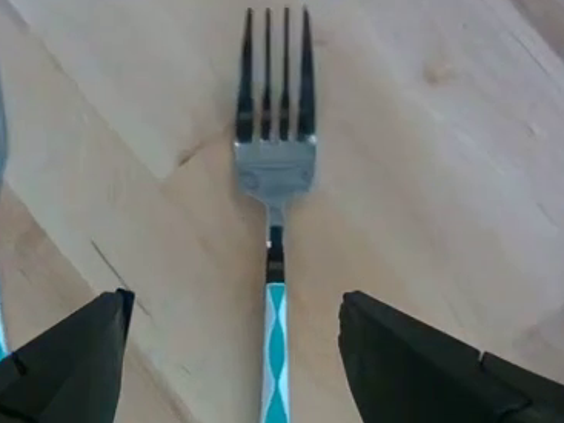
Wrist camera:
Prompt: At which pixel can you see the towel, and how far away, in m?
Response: Not visible.

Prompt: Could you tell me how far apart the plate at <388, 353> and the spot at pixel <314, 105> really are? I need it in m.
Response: Can't see any plate.

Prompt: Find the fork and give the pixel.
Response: <272, 220>

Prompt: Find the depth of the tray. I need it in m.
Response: No tray in this image.

